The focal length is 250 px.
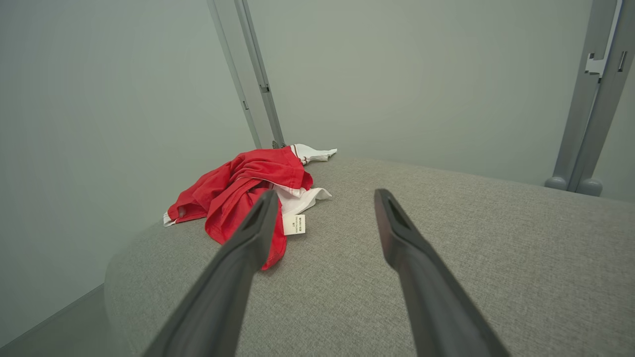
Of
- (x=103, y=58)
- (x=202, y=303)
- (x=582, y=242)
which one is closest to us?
(x=202, y=303)

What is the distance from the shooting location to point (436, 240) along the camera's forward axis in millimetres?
259

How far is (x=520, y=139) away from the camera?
0.51 metres

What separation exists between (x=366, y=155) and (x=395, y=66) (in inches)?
10.87

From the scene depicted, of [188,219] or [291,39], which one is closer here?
[188,219]

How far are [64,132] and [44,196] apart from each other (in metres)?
0.15

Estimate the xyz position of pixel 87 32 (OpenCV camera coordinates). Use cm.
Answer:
(-53.3, -33.4, 53.4)

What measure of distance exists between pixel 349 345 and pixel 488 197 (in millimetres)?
256

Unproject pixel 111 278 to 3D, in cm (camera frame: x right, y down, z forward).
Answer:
(-27.9, 13.7, 31.9)

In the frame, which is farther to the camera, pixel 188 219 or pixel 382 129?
pixel 382 129

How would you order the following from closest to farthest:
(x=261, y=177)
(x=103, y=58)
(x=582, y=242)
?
1. (x=582, y=242)
2. (x=261, y=177)
3. (x=103, y=58)

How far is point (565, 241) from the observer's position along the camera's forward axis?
0.22 meters

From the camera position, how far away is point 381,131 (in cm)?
70.8

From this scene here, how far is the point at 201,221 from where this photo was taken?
381mm

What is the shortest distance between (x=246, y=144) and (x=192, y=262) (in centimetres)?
61.4

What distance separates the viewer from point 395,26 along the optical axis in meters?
0.56

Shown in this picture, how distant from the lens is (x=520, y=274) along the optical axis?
0.20 meters

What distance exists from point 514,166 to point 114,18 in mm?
1006

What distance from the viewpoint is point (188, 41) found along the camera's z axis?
2.282 feet

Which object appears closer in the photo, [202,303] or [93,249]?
[202,303]

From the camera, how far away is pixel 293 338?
7.90 inches

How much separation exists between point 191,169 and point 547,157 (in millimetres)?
911

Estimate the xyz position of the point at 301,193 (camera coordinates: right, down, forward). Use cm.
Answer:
(-2.4, 2.4, 36.6)
